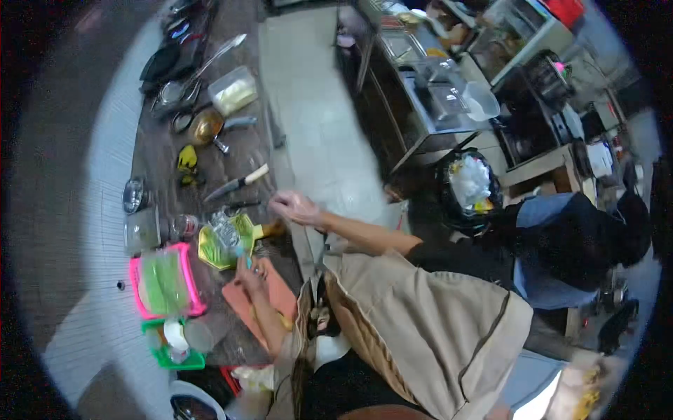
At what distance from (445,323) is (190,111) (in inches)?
42.99

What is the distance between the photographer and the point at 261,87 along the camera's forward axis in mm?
797

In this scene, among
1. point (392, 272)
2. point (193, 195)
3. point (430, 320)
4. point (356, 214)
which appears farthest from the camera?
point (356, 214)

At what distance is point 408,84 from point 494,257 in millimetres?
1284

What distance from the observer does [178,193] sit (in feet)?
2.27

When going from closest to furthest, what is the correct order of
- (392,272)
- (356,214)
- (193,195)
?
1. (392,272)
2. (193,195)
3. (356,214)

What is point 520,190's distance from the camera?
1661mm

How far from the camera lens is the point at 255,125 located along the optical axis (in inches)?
29.57

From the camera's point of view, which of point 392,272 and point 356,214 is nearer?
point 392,272

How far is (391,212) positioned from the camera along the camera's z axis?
1.59m

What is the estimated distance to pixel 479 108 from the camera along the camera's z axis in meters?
0.89

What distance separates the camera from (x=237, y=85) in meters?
0.76

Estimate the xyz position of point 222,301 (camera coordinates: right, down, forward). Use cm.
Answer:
(-42.3, 32.7, 65.2)

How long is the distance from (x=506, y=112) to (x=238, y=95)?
218.1 centimetres

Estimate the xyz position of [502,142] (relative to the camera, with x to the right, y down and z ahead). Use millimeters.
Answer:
(1701, -720, 1688)

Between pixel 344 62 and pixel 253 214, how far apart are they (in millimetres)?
1769

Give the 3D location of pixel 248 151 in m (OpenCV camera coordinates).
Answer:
(-0.334, -0.220, 0.729)

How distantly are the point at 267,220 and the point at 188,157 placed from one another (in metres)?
0.44

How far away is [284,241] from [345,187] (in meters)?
0.88

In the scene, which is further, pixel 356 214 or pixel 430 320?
pixel 356 214

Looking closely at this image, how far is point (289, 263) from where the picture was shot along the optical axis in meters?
0.68

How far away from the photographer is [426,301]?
181 mm

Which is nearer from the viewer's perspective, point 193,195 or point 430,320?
point 430,320
